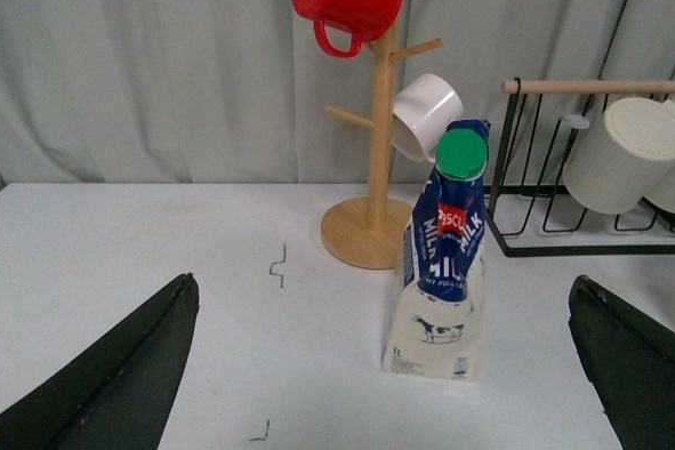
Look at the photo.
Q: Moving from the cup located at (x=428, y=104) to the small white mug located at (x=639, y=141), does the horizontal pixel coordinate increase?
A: Yes.
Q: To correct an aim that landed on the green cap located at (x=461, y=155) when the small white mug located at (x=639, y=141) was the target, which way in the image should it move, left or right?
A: Right.
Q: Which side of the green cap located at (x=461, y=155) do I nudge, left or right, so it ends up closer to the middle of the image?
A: Right.
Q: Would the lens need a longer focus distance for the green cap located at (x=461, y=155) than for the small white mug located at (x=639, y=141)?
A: No.
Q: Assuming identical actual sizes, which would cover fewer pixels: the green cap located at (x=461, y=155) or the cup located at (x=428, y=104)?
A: The cup.
